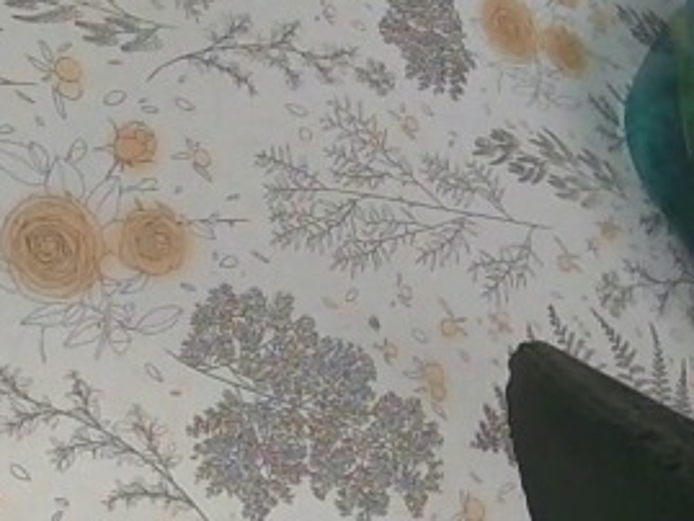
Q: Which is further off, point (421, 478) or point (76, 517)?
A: My answer is point (421, 478).
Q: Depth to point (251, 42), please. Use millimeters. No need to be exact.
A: Roughly 438 mm from the viewpoint.
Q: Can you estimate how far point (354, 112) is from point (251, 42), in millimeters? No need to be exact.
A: Best guess: 58 mm.
